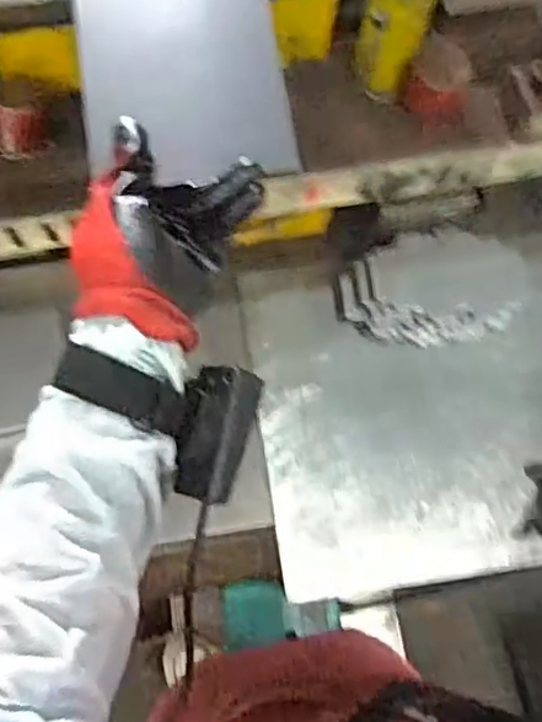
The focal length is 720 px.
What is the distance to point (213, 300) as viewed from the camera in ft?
1.957

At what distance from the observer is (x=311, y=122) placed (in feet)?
1.668

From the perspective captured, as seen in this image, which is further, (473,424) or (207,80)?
(473,424)

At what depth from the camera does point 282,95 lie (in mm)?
422

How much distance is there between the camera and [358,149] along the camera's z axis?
51.0 centimetres

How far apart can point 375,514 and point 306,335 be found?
0.149 m

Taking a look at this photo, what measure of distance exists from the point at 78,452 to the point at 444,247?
371mm

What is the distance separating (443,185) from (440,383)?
161 millimetres

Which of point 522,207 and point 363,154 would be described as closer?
point 363,154

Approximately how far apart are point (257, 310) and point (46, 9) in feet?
0.911

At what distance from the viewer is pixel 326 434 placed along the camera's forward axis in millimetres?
582

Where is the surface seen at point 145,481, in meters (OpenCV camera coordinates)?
(-0.060, 0.057, 0.350)

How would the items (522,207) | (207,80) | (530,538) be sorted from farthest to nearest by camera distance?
(522,207) > (530,538) > (207,80)

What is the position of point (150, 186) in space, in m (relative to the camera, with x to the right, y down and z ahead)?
(-0.069, -0.100, 0.403)

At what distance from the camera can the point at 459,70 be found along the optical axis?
1.582 ft

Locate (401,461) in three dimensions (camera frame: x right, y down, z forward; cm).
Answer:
(10.1, 7.7, 58.5)

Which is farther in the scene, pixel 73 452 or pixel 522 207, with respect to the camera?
pixel 522 207

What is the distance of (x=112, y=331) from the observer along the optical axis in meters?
0.343

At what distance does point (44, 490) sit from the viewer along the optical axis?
330 mm

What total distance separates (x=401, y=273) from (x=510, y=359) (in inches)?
4.57

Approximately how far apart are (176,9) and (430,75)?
0.577 feet

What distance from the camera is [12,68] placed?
475 mm

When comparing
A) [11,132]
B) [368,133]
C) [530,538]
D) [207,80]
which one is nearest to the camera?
[207,80]
